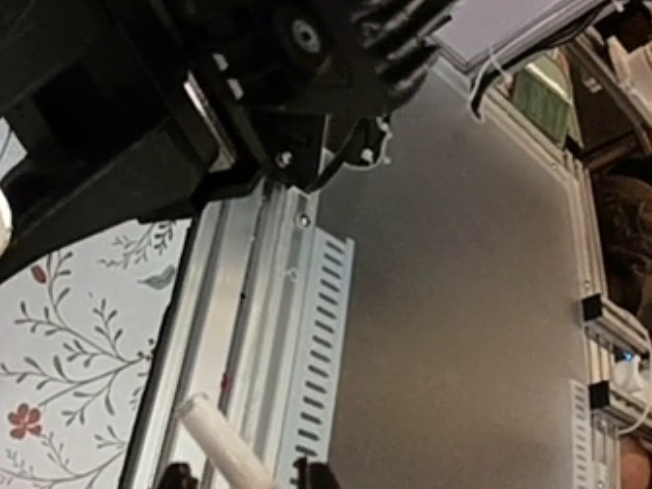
1. How far is point (344, 377) from where the picture was taken? [inches] A rough figure will do. Tell me briefly.
I'd say 18 inches.
2. i need the depth for point (348, 173)
[inches] A rough figure will do. Tell me briefly.
That's 21 inches.
3. What depth does the camera see point (569, 437) at? [inches] A rough figure will do. Tell me briefly.
Around 25 inches.
4. depth of point (163, 101)
[inches] A rough figure will do. Tell me briefly.
Roughly 6 inches from the viewpoint.
5. How far away from the viewer does point (503, 255) sit? [inches] A rough figure will do. Tell me briefly.
Approximately 26 inches.
